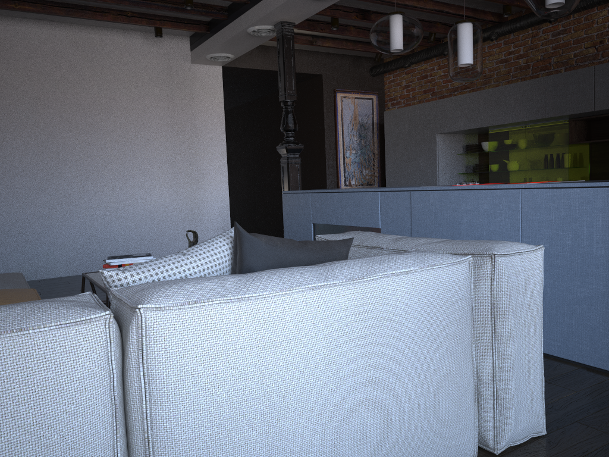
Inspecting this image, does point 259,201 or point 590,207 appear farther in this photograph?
point 259,201

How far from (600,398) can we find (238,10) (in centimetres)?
457

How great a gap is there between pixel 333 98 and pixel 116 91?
297 centimetres

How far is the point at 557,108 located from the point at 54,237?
5.26 metres

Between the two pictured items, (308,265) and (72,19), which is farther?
(72,19)

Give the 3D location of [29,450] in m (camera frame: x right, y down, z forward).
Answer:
(-0.50, 0.40, 0.97)

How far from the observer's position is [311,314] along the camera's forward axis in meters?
1.30

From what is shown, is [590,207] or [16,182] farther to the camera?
[16,182]

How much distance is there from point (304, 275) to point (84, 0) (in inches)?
174

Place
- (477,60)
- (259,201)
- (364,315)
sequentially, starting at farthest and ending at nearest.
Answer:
(259,201), (477,60), (364,315)

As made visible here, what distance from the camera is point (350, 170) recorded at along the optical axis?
301 inches

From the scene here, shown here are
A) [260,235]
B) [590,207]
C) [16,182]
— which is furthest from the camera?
[16,182]

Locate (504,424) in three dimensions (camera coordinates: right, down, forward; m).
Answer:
(0.63, 0.61, 1.68)

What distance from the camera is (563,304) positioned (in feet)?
8.12

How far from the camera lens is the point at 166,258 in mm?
1461

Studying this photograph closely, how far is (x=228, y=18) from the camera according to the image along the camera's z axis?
212 inches

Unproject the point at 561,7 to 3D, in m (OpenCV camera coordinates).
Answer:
(1.23, -1.07, 2.52)

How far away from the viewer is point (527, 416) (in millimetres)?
1726

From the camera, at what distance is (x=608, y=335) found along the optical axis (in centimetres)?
231

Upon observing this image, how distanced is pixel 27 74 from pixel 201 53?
1.85m

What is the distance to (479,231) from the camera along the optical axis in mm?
2864

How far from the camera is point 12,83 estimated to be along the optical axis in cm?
544

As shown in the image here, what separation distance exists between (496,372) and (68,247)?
17.2ft
